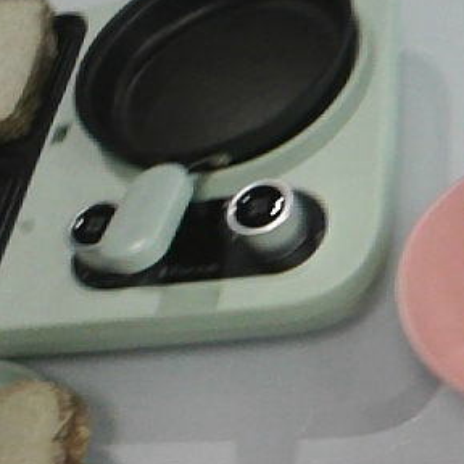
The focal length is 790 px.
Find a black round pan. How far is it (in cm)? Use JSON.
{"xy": [231, 53], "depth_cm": 45.6}
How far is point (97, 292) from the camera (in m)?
0.381
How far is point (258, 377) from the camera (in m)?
0.400
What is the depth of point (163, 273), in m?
0.374
